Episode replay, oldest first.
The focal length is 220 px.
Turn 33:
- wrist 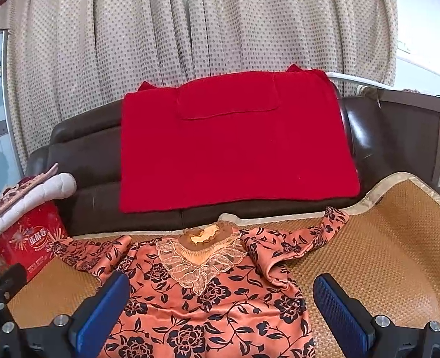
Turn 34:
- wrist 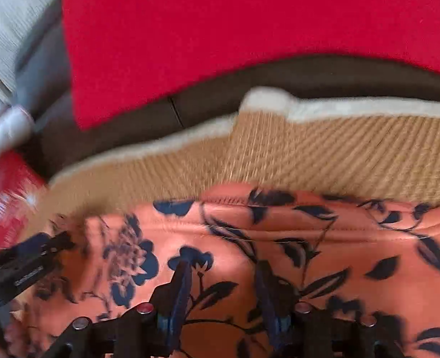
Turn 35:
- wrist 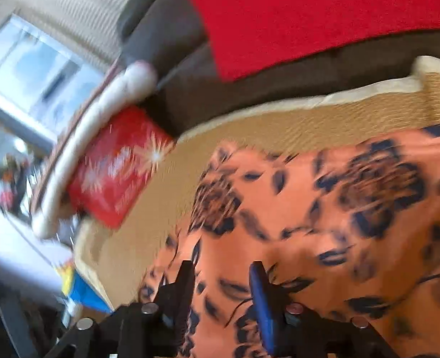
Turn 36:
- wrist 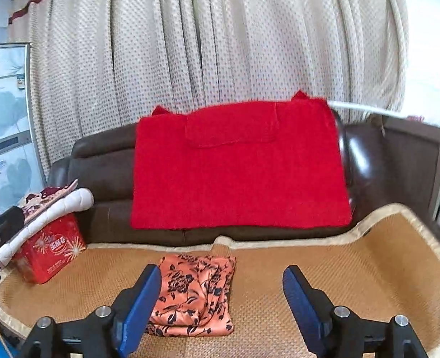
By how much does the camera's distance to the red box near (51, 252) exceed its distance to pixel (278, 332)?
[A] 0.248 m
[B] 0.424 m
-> [A] 0.248 m
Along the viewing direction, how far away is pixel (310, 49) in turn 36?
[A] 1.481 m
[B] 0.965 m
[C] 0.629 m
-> [B] 0.965 m
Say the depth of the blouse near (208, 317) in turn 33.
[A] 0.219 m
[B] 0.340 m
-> [B] 0.340 m
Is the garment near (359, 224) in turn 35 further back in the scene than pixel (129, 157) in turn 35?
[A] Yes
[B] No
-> [B] No
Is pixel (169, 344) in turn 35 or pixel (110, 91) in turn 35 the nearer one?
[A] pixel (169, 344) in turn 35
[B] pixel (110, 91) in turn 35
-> [A] pixel (169, 344) in turn 35
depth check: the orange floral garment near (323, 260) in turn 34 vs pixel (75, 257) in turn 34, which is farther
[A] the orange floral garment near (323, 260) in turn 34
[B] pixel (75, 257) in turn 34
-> [B] pixel (75, 257) in turn 34
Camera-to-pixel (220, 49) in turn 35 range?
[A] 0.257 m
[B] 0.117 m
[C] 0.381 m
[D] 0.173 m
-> [C] 0.381 m
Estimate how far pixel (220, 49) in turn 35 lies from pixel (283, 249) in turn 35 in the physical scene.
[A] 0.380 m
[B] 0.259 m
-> [A] 0.380 m
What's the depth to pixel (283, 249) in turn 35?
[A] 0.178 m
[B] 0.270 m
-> [A] 0.178 m
